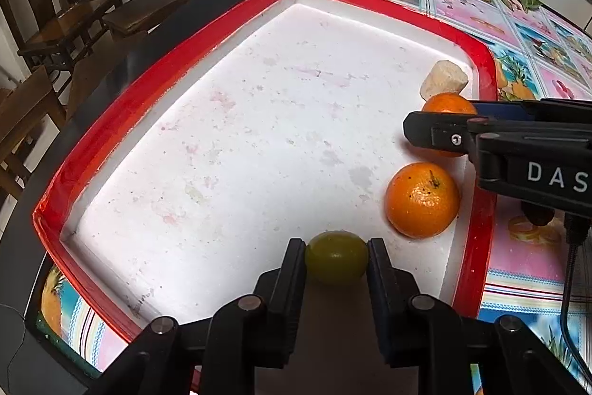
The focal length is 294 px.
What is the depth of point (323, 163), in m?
0.16
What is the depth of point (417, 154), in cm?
17.3
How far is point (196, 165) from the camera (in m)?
0.15
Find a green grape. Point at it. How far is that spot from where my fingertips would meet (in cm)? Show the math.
Where the fingertips would meet: at (334, 247), depth ≈ 13.1 cm
Green grape: at (335, 257), depth ≈ 11.0 cm
Ahead = object depth − fingertip depth = 11.0 − 13.1 = -2.1 cm
Right of the fingertips ≈ 0.0 cm
Down from the fingertips ≈ -0.2 cm
Straight-line distance = √(ahead² + right² + down²) = √((-2.1)² + 0.0² + (-0.2)²) = 2.1 cm
